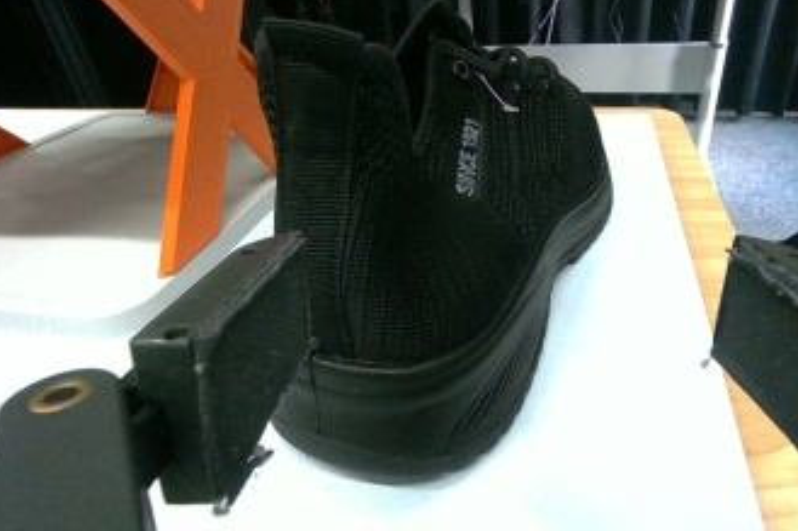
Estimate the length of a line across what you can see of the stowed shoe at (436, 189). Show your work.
True size: about 16.2 cm
Opposite edges: (429, 6), (448, 469)
Size in pixels = sqrt((448 - 429)^2 + (469 - 6)^2) = 463 px
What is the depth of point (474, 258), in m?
0.163
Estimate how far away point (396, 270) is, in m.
0.141
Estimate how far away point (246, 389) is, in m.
0.071
